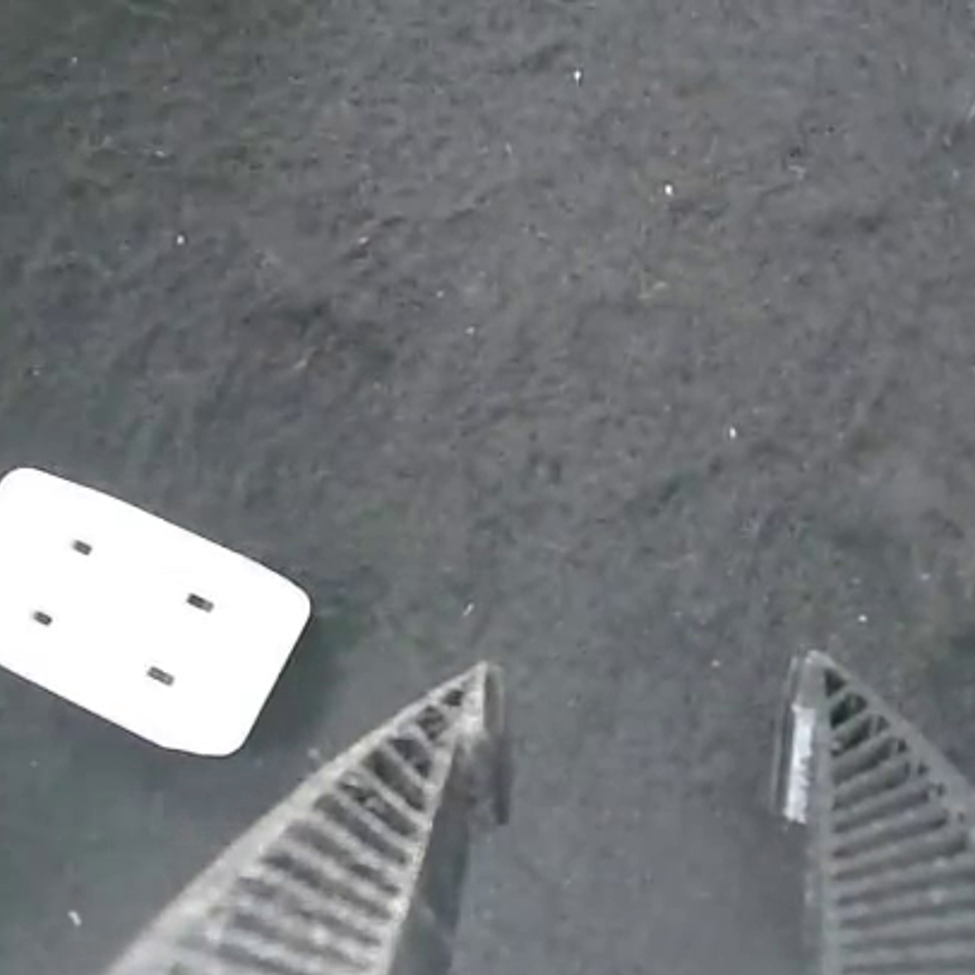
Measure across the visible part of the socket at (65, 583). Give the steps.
True size ≈ 3.0 cm
Endpoints: (19, 676), (109, 496)
Apparent size = √((109 - 19)² + (676 - 496)²) = 201 px
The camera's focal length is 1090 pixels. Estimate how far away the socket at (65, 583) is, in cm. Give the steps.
Distance from the camera = focal length · true size / apparent size = 1090 · 3.0 / 201 = 16.3 cm
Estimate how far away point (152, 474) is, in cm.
18.6
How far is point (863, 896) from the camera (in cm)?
9.5
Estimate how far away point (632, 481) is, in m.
0.184
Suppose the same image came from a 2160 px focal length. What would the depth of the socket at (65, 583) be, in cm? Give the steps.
Distance from the camera = focal length · true size / apparent size = 2160 · 3.0 / 201 = 32.2 cm
